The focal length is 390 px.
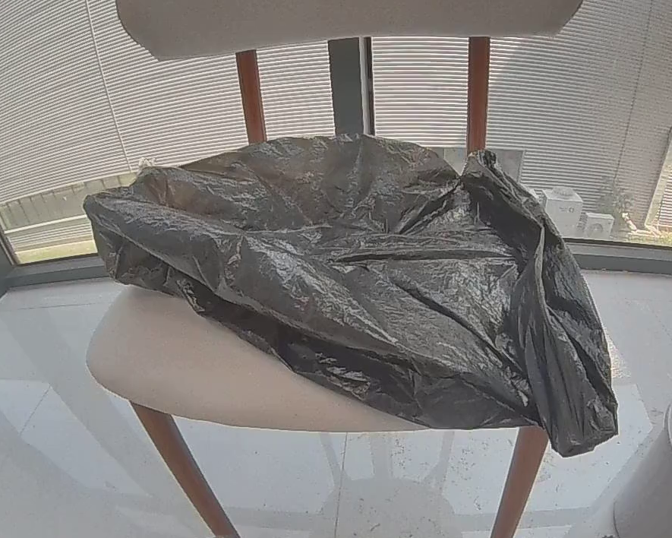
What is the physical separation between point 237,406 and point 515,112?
98.6 centimetres

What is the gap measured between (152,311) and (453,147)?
2.955ft

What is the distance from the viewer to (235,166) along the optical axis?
356 mm

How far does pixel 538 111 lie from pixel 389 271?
88.0 centimetres

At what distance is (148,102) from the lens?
0.993 m

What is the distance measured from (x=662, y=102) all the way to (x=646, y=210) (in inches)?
12.79

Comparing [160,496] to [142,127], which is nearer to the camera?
[160,496]

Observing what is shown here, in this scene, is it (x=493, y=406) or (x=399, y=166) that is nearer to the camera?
(x=493, y=406)

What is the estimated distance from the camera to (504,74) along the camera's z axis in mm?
885

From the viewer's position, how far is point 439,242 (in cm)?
30.6

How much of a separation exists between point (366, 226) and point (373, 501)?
0.461 m

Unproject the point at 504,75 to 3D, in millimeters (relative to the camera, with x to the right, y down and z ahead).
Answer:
(388, -488, 888)

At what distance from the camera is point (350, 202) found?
371 millimetres

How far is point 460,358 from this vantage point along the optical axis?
18.0 centimetres

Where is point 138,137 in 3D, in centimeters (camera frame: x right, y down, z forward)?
(-53.4, -36.5, 104.4)

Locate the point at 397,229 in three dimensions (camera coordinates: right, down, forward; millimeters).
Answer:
(53, -36, 350)

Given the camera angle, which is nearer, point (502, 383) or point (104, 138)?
point (502, 383)

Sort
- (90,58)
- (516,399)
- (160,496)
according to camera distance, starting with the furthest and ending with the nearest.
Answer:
(90,58)
(160,496)
(516,399)

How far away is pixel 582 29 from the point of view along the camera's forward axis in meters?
0.790

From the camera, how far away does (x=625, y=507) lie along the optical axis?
41.2 cm

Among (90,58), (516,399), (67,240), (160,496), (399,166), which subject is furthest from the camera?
(67,240)

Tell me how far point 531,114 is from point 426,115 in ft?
0.871

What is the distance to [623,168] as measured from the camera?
0.930m
